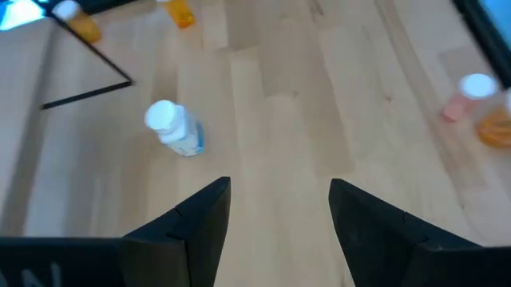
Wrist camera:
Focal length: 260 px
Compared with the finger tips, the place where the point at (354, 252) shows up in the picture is lower.
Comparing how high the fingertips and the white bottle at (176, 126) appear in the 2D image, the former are lower.
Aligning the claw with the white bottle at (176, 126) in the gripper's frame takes 10.8cm left and 2.8cm down.
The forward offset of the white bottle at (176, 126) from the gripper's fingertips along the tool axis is 20.1cm.
